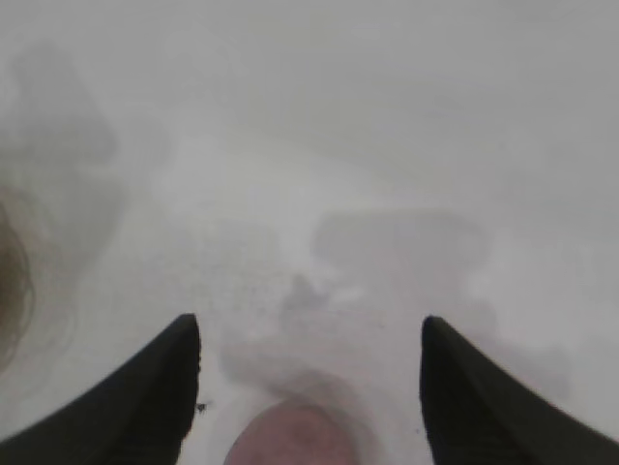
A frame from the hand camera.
Which is the far one, the peach @ (296,439) or point (225,23)?
point (225,23)
Under 20 in from the camera, point (108,101)? True or false?
true
Depth reading at point (138,390) (inches)? Digits only.
3.4
Between the peach @ (296,439) and point (138,390), how far is it (inches)? Digits only.
5.4
Say the depth of point (502,18). Answer in inches. Digits only.
9.7
